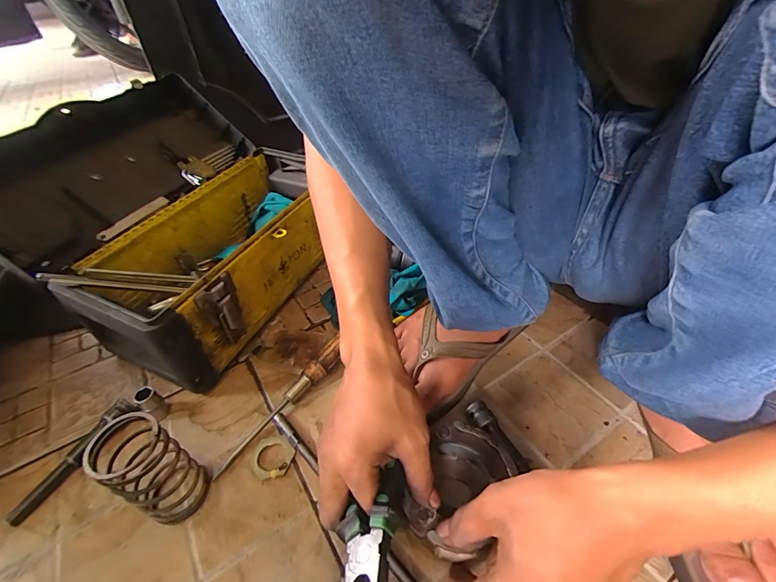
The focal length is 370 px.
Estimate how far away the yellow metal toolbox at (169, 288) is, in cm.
51.9
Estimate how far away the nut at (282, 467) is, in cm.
36.4
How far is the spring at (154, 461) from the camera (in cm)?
30.9
